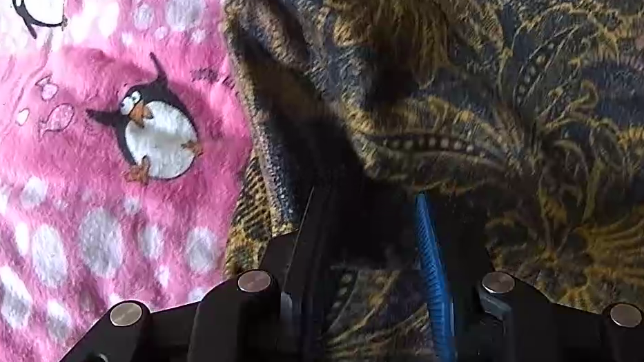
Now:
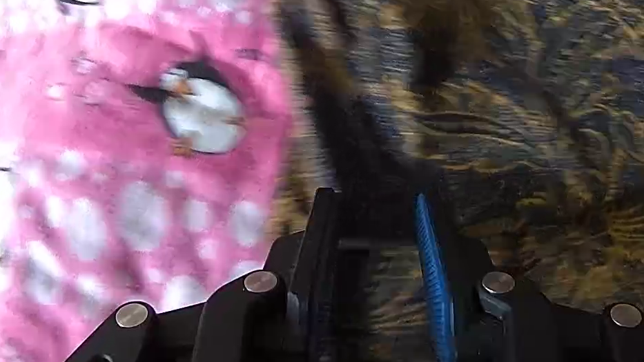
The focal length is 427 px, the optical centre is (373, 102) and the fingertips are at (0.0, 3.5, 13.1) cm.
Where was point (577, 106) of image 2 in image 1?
[553, 117]
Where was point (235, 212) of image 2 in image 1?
[190, 238]
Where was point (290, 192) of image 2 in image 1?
[246, 217]
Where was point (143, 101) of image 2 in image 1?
[103, 126]
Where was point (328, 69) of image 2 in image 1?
[284, 88]
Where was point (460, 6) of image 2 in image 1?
[422, 16]
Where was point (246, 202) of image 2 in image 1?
[200, 228]
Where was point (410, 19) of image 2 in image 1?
[362, 34]
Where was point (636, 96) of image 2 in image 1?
[617, 103]
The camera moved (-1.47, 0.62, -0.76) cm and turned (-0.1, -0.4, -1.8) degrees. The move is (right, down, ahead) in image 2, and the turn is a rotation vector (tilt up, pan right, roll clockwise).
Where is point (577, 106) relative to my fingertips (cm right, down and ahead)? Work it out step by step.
Match in image 1: (553, 117)
Lens distortion: too large to triangulate
Depth by eye ≈ 15.3 cm
Right of the camera ≈ 8.0 cm
Down from the camera ≈ 0.1 cm
From the fingertips = (right, down, depth) - fingertips = (8.0, 0.1, 15.3) - (0.0, 3.5, 13.1) = (8.0, -3.4, 2.2) cm
Between the fingers? no
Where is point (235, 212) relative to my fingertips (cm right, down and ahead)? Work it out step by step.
Match in image 1: (190, 238)
Lens distortion: too large to triangulate
Depth by eye ≈ 13.9 cm
Right of the camera ≈ -4.8 cm
Down from the camera ≈ 3.8 cm
From the fingertips = (right, down, depth) - fingertips = (-4.8, 3.8, 13.9) - (0.0, 3.5, 13.1) = (-4.8, 0.3, 0.8) cm
Between the fingers? maybe
